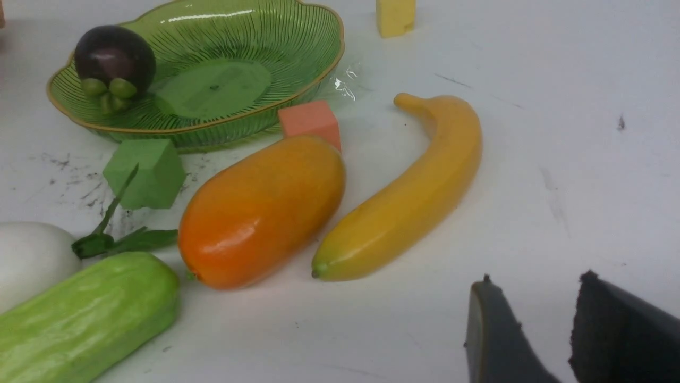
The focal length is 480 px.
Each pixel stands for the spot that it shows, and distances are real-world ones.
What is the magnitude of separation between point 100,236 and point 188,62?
0.25 m

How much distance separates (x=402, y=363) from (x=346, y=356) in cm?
2.8

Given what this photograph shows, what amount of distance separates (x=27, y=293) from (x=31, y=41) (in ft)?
1.48

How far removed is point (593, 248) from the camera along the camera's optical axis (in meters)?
0.27

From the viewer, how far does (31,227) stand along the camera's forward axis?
0.27m

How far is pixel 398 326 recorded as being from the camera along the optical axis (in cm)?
24.7

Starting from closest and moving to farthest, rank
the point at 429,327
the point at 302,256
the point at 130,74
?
the point at 429,327
the point at 302,256
the point at 130,74

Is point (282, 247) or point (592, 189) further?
point (592, 189)

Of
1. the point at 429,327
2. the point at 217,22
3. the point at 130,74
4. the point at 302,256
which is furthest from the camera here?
the point at 217,22

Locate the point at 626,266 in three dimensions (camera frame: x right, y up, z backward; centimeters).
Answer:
(14.9, -3.6, -26.1)

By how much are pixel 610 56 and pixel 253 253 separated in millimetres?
365

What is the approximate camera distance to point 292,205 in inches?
10.02

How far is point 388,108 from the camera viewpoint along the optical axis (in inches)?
15.62

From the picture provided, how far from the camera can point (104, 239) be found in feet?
0.93

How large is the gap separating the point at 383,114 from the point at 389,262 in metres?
0.16

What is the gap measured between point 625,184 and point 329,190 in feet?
0.62

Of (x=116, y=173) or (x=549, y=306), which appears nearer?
(x=549, y=306)

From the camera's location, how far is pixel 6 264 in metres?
0.24

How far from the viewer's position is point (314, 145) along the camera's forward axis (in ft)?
0.96

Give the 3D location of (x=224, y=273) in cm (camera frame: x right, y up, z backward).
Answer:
(-6.2, -3.6, -24.0)

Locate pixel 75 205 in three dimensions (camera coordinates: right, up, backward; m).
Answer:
(-0.193, -0.004, -0.340)

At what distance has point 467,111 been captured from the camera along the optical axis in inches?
13.31

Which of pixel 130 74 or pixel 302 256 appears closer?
pixel 302 256
